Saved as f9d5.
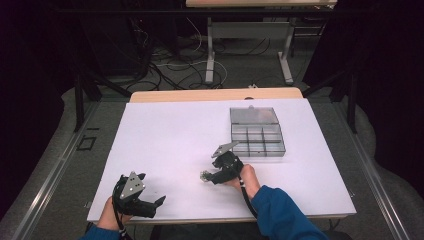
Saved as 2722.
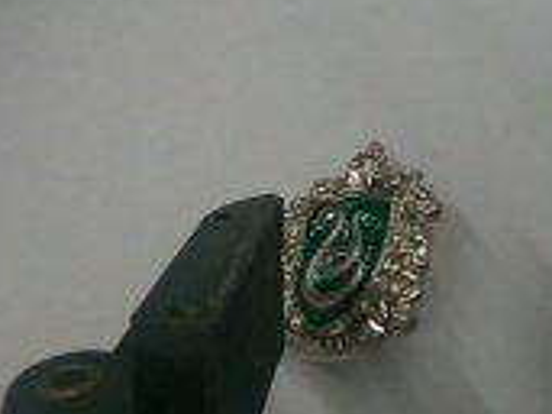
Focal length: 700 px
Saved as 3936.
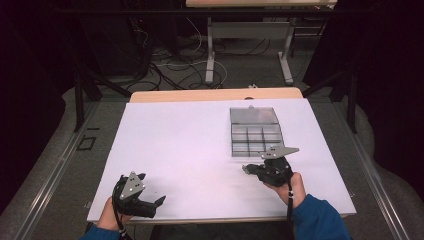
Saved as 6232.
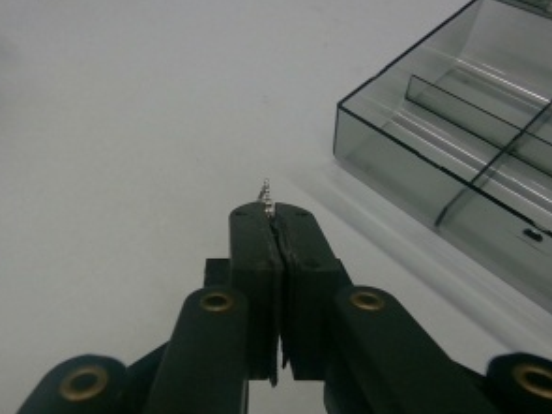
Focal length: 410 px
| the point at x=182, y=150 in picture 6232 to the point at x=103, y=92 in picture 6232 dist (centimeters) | 8.4 |
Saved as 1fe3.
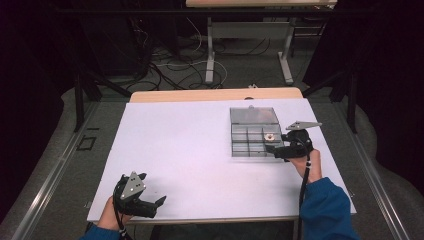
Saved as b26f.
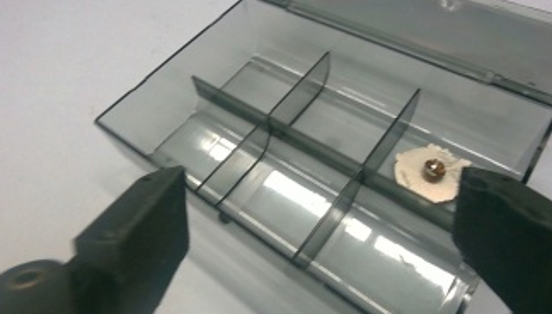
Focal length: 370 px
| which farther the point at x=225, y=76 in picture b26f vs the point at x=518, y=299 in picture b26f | point at x=225, y=76 in picture b26f |
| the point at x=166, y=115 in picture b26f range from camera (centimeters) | 22.8 |
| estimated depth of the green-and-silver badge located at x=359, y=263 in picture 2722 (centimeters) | 11.6 |
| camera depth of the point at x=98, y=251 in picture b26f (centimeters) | 6.3 |
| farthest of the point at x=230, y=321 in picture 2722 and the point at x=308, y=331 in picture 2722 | point at x=308, y=331 in picture 2722 |
